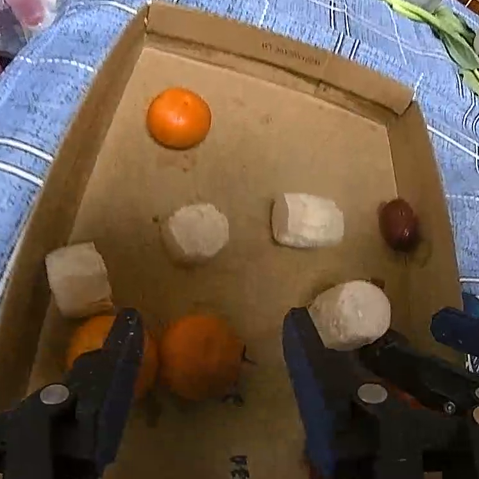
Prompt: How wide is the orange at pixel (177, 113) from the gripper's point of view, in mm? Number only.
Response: 33

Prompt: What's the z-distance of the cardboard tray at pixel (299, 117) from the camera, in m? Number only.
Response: 0.254

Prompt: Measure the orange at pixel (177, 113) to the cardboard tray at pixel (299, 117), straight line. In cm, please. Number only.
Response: 9.7

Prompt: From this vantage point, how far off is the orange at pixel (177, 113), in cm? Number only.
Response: 19.4

